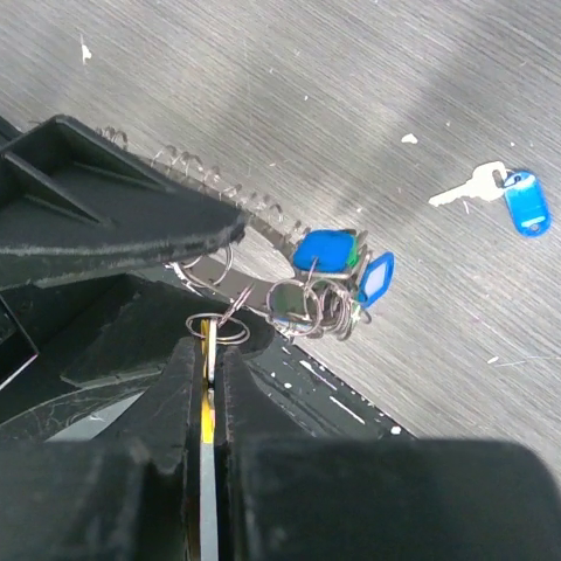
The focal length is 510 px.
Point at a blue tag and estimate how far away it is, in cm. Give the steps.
Location: (521, 186)
Edges: (516, 172), (537, 235)
Apparent size = √((537 − 516)² + (235 − 172)²) = 66 px
Physical size ≈ 4.9 cm
Depth = focal length × physical size ÷ apparent size = 510 × 4.9 ÷ 66 = 37.9 cm
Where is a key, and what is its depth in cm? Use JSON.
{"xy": [480, 187], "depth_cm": 36.2}
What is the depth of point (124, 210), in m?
0.148
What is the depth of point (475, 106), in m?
0.349
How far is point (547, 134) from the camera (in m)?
0.339
